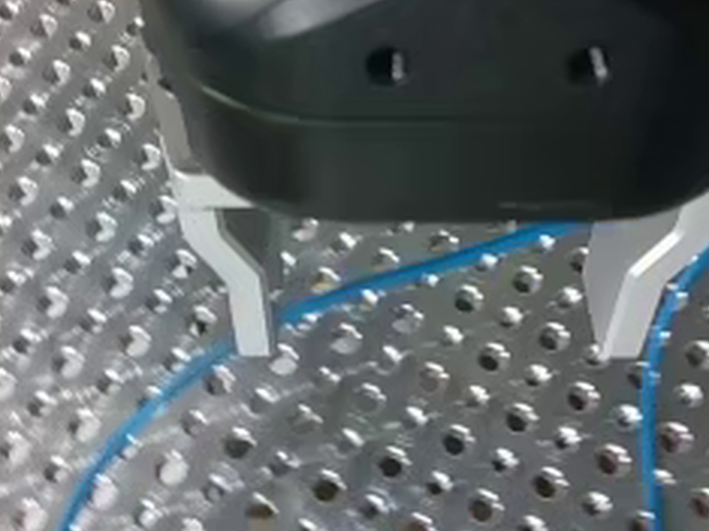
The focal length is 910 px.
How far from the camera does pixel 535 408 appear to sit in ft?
0.88

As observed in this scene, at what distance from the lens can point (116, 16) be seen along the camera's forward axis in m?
0.32

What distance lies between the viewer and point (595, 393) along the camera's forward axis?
27.1 centimetres

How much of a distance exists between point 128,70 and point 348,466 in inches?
6.06

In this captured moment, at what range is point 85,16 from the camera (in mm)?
323

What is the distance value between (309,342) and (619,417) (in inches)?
3.77

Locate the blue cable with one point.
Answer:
(399, 273)

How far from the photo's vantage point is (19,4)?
32.5 cm

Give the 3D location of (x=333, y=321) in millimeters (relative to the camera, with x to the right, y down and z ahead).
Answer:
(-6, 17, 279)

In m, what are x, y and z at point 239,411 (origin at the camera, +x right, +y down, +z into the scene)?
(-0.034, 0.043, 0.267)

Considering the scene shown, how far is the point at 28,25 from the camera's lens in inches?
12.64

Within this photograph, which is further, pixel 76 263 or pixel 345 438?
pixel 76 263

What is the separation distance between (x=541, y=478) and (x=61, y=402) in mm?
141

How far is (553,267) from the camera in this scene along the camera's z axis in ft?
0.94

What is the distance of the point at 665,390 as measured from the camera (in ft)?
0.89

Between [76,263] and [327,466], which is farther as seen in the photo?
[76,263]

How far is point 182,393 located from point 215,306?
29 millimetres
